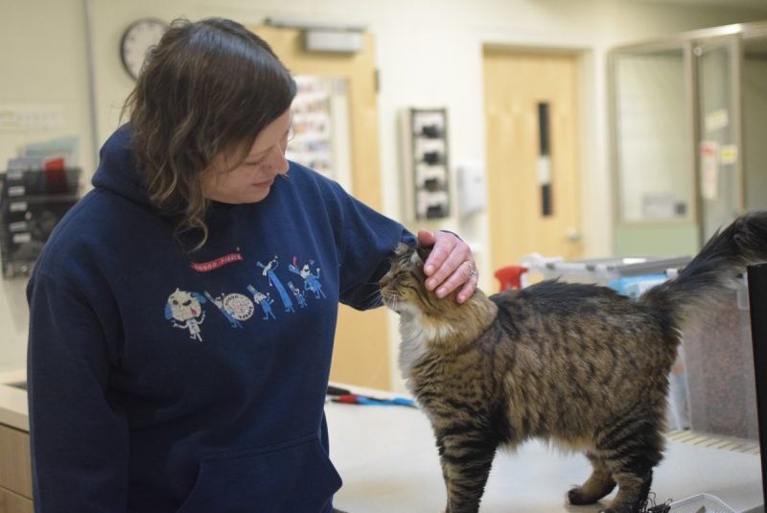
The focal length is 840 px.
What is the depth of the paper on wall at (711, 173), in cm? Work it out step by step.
Endpoints: (709, 140), (709, 200)
Physical size ≈ 37.8 cm
Size in the image = 200 - 140 = 60 px
Depth = focal length * physical size / size in the image = 840 * 37.8 / 60 = 529.2 cm
